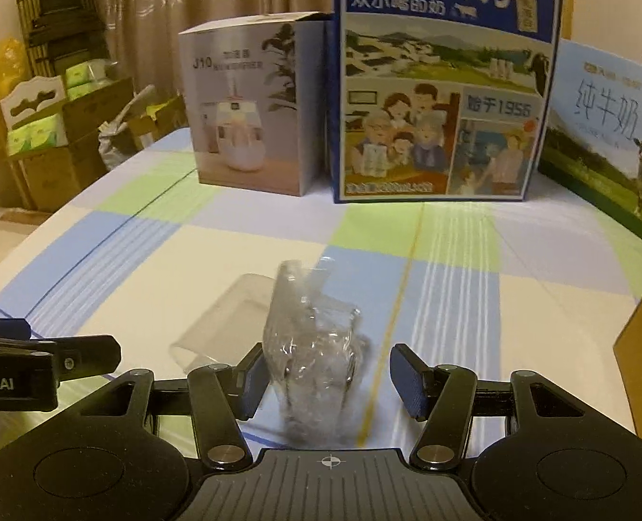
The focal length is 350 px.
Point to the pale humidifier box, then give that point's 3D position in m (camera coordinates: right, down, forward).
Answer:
[250,112], at (-0.071, -0.147, 0.330)

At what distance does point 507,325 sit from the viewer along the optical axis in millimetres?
228

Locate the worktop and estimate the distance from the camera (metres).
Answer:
(498, 298), 0.248 metres

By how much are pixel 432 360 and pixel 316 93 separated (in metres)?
0.271

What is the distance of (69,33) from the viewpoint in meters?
1.141

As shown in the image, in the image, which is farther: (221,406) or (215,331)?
(215,331)

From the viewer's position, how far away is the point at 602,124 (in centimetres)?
31.8

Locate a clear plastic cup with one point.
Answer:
[223,322]

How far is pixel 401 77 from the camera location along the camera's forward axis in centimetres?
28.2

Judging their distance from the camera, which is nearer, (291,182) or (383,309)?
(383,309)

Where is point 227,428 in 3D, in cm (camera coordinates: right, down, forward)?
(-1.9, 3.4, 6.6)

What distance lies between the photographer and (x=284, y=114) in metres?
0.321

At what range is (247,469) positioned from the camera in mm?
54

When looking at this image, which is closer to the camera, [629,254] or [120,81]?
[629,254]

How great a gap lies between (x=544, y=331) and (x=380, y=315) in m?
0.124

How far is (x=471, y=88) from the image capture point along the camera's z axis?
0.288 m

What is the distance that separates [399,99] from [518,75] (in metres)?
0.127

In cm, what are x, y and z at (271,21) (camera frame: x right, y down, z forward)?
(-4.6, -21.4, 26.8)

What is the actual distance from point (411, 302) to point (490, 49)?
0.798ft

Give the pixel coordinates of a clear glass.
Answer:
(316, 365)

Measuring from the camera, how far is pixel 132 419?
0.062 m

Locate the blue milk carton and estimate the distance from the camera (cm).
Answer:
[441,93], 29.1 cm
